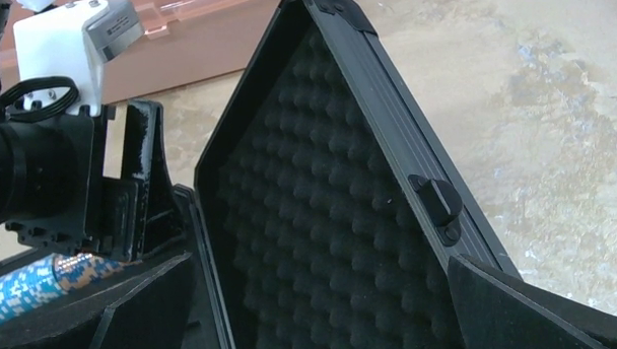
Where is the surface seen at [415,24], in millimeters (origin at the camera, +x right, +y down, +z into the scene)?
(120, -167, 479)

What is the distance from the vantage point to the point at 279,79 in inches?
12.12

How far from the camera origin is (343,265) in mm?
251

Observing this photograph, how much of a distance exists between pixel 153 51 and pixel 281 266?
0.272 metres

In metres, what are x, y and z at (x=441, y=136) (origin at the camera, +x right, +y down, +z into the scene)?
(0.127, -0.036, 0.412)

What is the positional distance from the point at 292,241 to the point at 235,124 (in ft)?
0.348

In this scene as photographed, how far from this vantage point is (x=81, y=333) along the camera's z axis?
81 millimetres

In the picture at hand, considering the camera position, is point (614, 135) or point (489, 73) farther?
point (489, 73)

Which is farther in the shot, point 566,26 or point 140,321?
point 566,26

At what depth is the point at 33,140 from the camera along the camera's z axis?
0.791 feet

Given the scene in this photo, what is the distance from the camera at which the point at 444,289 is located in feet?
0.616

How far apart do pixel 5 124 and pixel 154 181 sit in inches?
3.49

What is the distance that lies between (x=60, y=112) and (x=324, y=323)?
20.0 centimetres

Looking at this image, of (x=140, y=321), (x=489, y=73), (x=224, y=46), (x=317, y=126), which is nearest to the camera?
(x=140, y=321)

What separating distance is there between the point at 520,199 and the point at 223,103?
0.318 metres

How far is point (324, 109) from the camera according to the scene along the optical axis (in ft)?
0.871

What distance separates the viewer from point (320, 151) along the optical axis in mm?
270

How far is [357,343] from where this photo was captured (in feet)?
0.787

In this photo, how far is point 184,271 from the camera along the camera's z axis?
0.136 metres

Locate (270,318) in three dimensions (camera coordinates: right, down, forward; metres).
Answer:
(-0.026, 0.100, 0.314)

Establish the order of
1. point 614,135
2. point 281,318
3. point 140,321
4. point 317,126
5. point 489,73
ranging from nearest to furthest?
1. point 140,321
2. point 317,126
3. point 281,318
4. point 614,135
5. point 489,73

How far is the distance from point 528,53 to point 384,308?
0.336 meters

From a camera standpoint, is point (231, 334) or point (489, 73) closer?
point (231, 334)
